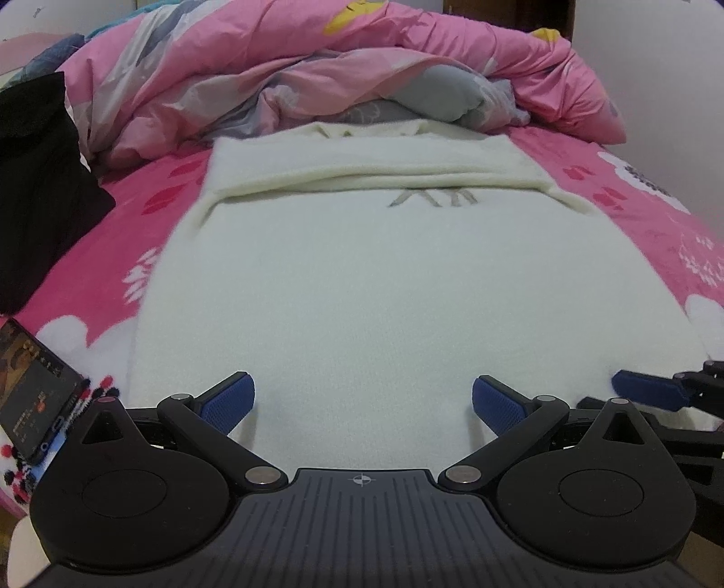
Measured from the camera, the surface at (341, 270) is 23.2 centimetres away.
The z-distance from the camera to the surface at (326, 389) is 16.3 centimetres.
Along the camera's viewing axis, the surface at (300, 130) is 47.6 centimetres out.
